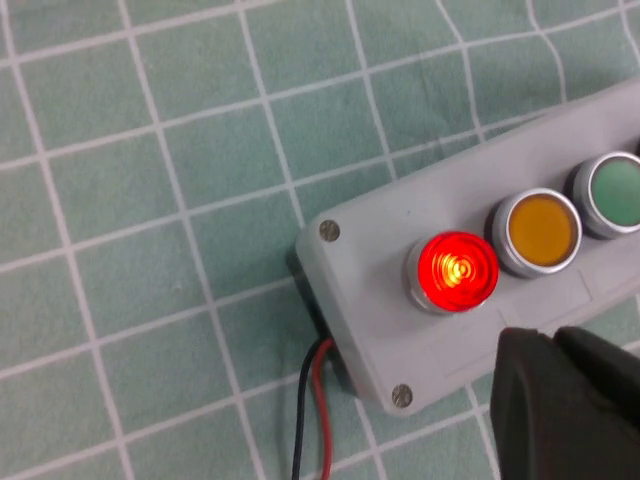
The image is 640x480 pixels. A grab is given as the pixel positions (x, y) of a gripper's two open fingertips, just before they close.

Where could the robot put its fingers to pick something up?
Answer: [[420, 206], [469, 347]]

